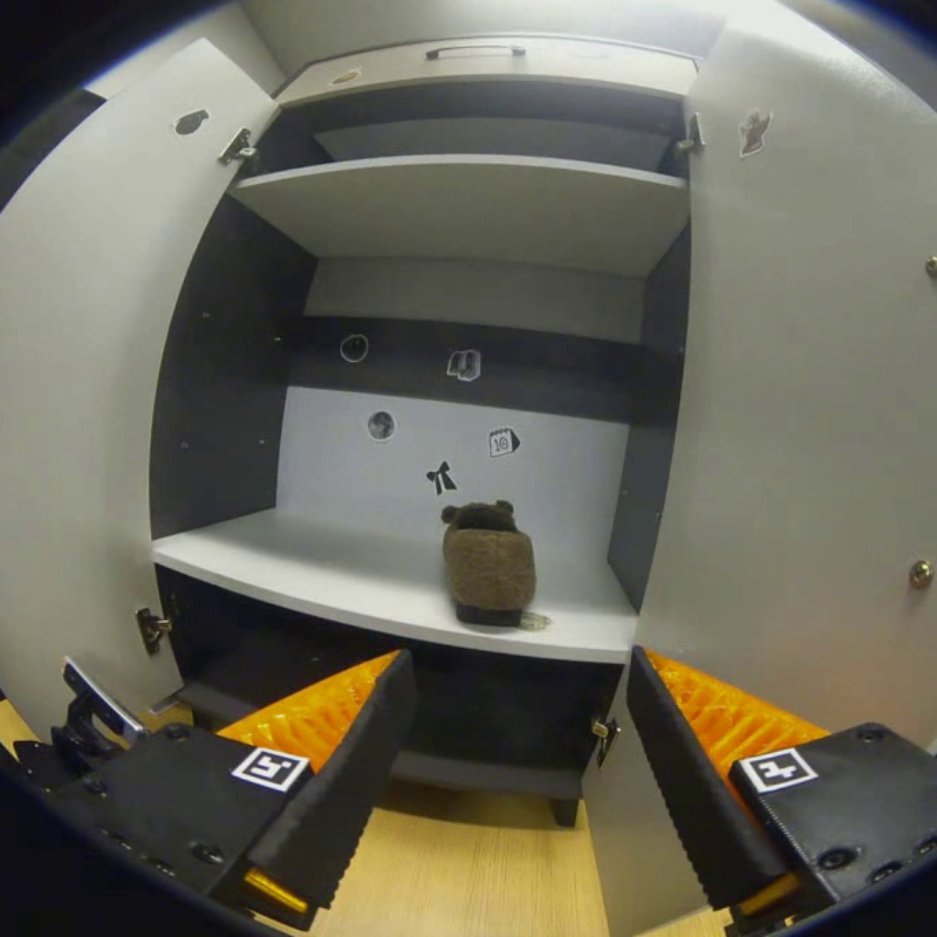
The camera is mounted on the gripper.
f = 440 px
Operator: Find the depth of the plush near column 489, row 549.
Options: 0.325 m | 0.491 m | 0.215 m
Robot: 0.325 m
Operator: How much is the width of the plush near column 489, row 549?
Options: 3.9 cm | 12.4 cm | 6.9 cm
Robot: 6.9 cm
